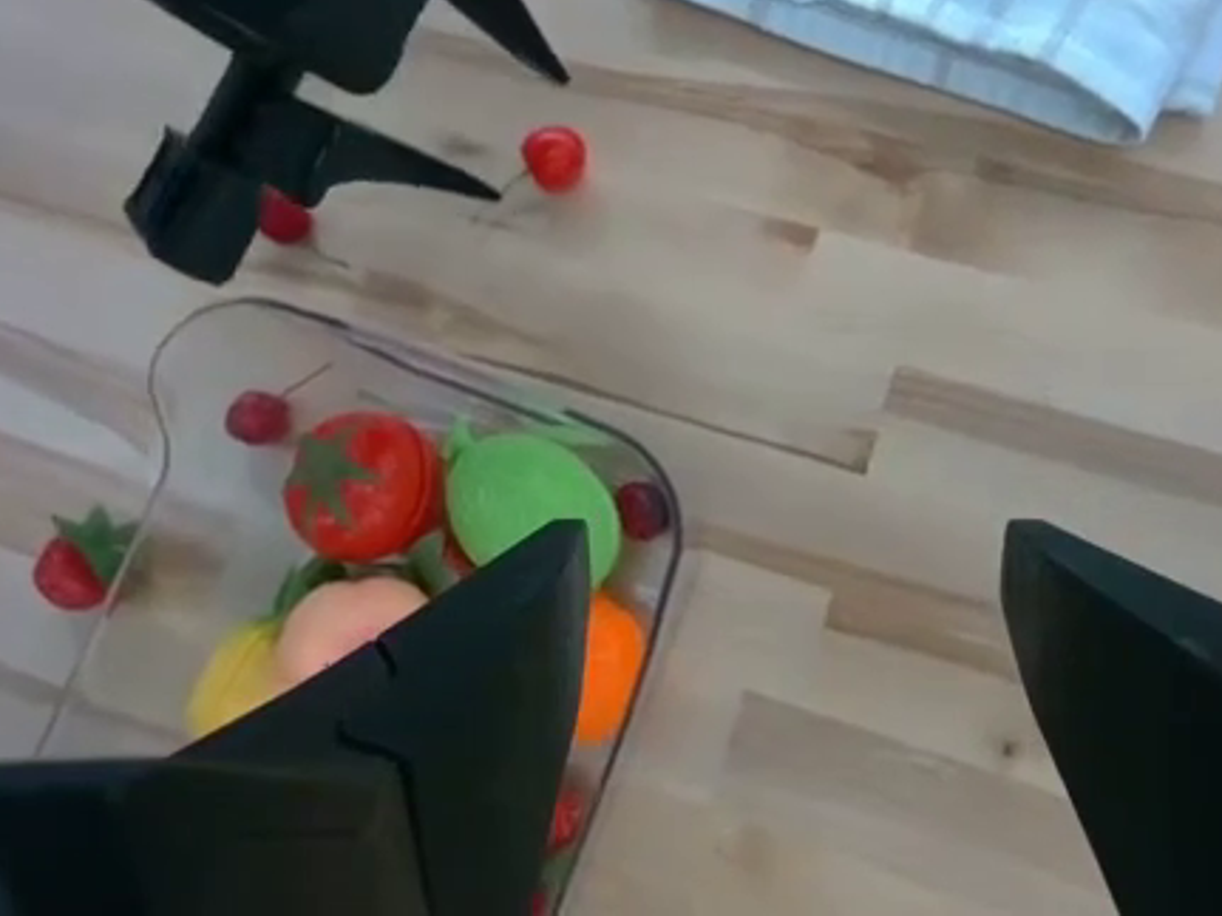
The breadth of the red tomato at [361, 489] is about 5 cm.
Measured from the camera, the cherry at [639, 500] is 34 cm away.
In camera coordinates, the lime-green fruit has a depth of 31 cm.
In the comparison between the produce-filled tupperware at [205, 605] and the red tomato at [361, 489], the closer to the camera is the red tomato.
